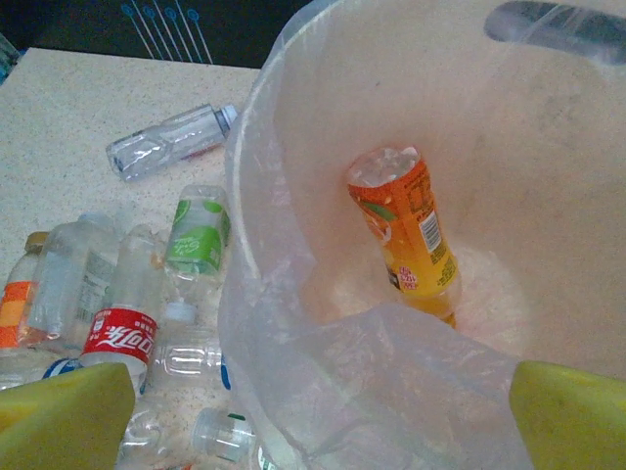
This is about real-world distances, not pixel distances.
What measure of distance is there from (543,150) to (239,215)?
26.0 cm

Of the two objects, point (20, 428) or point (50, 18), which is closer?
point (20, 428)

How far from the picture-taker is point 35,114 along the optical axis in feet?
2.042

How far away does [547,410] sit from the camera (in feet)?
0.262

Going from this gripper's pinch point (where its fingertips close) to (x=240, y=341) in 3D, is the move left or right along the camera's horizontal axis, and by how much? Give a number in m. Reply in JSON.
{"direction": "left", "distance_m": 0.029}

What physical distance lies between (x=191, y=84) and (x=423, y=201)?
18.88 inches

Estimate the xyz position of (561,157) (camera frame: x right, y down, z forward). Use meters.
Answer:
(0.190, -0.063, 0.291)

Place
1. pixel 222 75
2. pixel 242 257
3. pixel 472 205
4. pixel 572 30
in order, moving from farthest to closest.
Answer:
pixel 222 75, pixel 472 205, pixel 572 30, pixel 242 257

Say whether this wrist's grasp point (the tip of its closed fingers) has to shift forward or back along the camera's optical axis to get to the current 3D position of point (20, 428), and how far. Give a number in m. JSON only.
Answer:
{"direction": "back", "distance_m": 0.030}

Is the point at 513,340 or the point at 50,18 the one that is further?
the point at 50,18

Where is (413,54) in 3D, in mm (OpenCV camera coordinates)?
(68, -126, 260)

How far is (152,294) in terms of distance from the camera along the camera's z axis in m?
0.414

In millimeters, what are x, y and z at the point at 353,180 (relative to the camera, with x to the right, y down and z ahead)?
(31, -46, 300)

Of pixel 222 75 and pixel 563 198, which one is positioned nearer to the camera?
pixel 563 198

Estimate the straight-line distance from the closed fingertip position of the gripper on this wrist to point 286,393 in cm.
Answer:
4.1

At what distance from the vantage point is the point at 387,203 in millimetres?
285

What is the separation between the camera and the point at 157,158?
520 mm

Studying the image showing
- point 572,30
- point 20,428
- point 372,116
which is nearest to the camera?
point 20,428

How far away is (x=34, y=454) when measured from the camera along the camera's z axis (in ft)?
0.209

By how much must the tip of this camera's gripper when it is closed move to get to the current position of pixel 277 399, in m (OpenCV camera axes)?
(-0.014, 0.019, 0.035)

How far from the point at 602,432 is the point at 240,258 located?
122 millimetres

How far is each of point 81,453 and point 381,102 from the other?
277mm

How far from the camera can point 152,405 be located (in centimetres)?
40.0

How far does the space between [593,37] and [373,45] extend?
0.126 m

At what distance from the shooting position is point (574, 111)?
259 millimetres

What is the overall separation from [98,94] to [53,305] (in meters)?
0.403

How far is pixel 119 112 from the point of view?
60.4cm
